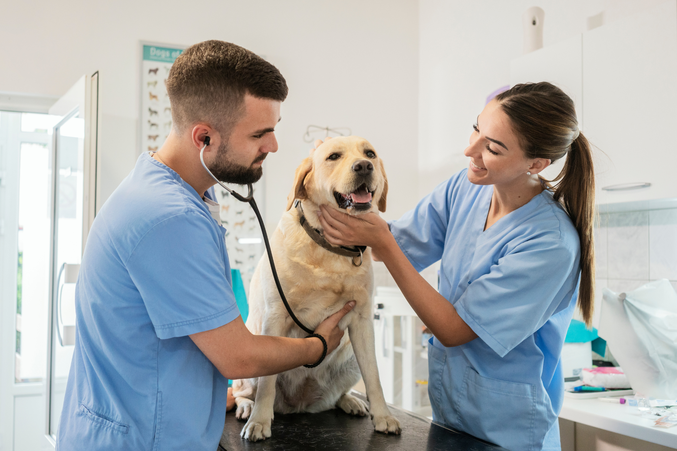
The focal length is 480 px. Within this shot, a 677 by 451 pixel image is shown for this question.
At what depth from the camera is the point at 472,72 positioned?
3482mm

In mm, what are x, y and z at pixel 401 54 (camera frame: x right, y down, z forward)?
(538, -1470, 4094)

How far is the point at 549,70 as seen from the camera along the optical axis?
2248mm

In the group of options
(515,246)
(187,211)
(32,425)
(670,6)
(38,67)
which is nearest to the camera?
(187,211)

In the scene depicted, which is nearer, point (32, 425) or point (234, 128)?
point (234, 128)

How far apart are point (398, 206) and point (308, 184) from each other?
271 cm

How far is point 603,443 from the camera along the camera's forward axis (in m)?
1.72

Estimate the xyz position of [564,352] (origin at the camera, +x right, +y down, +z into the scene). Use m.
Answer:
(0.95, 0.53, 1.99)

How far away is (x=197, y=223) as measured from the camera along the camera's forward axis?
0.84 meters

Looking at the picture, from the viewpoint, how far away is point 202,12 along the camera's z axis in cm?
339

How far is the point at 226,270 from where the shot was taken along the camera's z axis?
3.22 ft

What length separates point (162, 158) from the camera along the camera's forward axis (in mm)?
959

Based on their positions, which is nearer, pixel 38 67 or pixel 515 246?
pixel 515 246

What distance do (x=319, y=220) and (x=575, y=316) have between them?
175 cm

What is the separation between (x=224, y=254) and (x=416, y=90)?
3.53m

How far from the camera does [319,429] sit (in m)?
1.21

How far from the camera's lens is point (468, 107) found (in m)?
3.53

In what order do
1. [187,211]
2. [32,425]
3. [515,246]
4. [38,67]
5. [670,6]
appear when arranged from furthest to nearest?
1. [32,425]
2. [38,67]
3. [670,6]
4. [515,246]
5. [187,211]

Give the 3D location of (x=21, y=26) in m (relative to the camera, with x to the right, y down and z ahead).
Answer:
(-1.95, -1.22, 2.93)

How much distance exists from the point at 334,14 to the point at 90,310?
355cm

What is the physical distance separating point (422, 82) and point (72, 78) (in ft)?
8.74

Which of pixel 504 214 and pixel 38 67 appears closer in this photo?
pixel 504 214

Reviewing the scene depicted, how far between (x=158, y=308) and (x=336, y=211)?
0.60 metres
